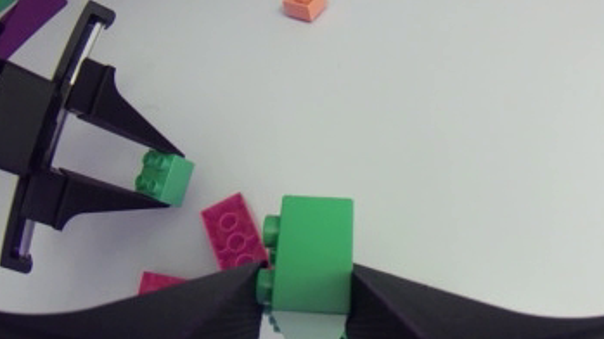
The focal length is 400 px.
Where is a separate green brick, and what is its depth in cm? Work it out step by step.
Pixel: (168, 168)
Endpoints: (156, 197), (172, 153)
Span in pixels = √((172 - 156)² + (197 - 153)²) = 47 px
True span ≈ 3.0 cm
Depth = focal length × true span / span in pixels = 400 × 3.0 / 47 = 25.5 cm
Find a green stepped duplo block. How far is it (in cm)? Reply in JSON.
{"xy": [307, 236], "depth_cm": 11.3}
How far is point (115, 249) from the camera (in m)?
0.283
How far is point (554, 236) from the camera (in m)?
0.226
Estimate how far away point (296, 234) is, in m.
0.114
